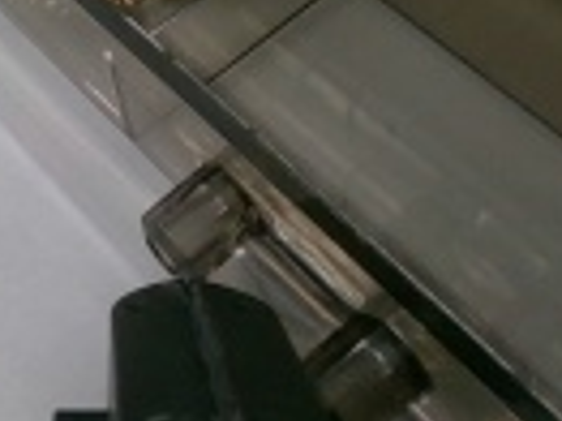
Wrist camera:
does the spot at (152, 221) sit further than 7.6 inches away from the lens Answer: no
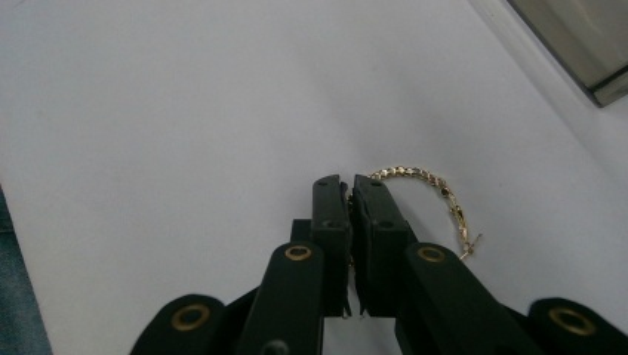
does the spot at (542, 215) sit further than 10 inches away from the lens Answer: no
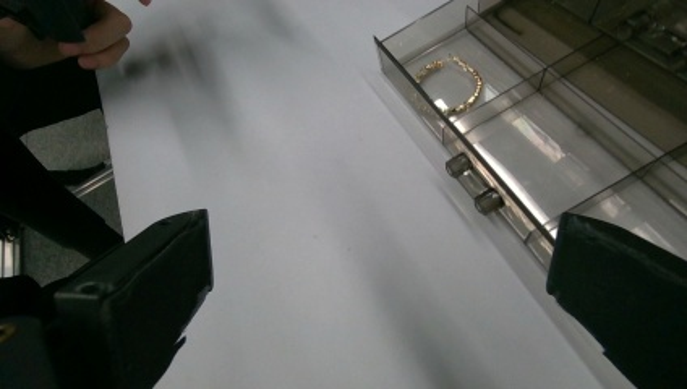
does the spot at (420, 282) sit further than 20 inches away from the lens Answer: no
